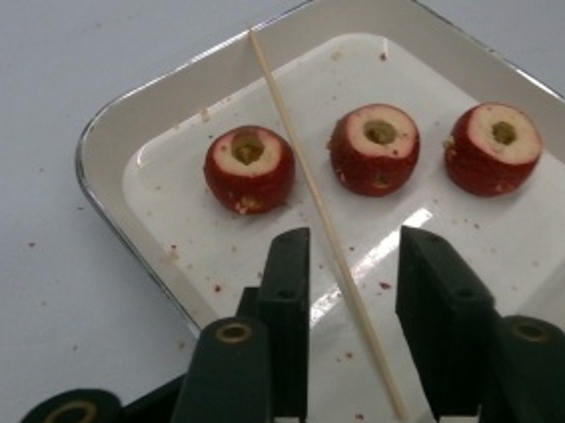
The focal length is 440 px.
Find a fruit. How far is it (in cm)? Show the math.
Location: (376, 140)
Edges: (373, 104), (373, 196)
Apparent size = 196 - 104 = 92 px
Actual size: about 3.1 cm
Depth = focal length * actual size / apparent size = 440 * 3.1 / 92 = 14.8 cm
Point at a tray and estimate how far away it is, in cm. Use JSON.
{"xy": [548, 240], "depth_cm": 14.8}
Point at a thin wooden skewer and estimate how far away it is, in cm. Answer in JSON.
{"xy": [352, 294], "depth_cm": 13.4}
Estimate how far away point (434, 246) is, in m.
0.088
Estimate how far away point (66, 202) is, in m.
0.148
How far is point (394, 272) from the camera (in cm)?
13.8
